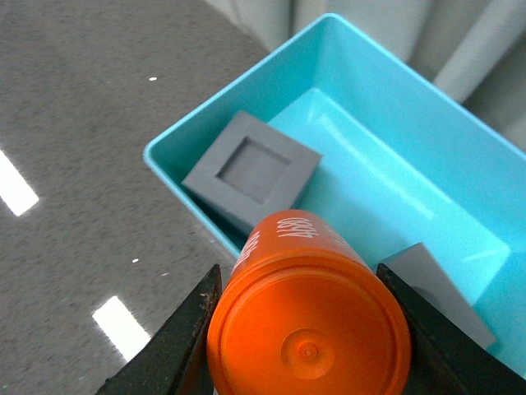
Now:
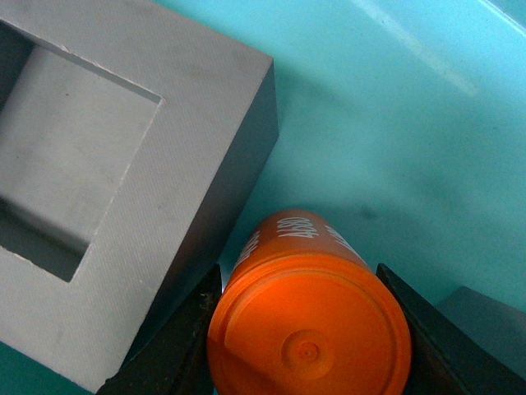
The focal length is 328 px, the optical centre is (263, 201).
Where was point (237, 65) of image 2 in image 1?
[317, 157]
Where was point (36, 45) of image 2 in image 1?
[253, 144]
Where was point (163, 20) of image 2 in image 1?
[298, 143]
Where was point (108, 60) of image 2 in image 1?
[282, 151]
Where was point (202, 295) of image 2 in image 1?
on the gripper
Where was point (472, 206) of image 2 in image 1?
[393, 229]
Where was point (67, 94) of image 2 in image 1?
[261, 158]
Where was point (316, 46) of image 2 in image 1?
[331, 159]
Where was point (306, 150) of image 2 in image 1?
[324, 198]
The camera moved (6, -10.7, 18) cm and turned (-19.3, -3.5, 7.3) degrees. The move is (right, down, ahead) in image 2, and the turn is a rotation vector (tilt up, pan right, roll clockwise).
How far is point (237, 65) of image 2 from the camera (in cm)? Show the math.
In image 1: (317, 157)
Lens distortion: small
With the camera's turn undone = (317, 157) rotated by (19.3, 3.5, -7.3) degrees = (331, 24)
Disparity in x = 331 − 237 = 94 px
Pixels from centre = 331 − 263 = 68 px
Depth = (focal length × move right − pixels from centre × move ahead) / disparity = (328 × 6 − 68 × 18) / 94 = (1968 − 1224) / 94 = 744 / 94 = 7.9 cm
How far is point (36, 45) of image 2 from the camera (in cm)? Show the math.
In image 1: (253, 144)
Lens distortion: small
With the camera's turn undone = (253, 144) rotated by (19.3, 3.5, -7.3) degrees = (257, 19)
Disparity in x = 257 − 36 = 221 px
Pixels from centre = 257 − 263 = -6 px
Depth = (focal length × move right − pixels from centre × move ahead) / disparity = (328 × 6 − (-6) × 18) / 221 = (1968 − (-108)) / 221 = 2076 / 221 = 9.4 cm
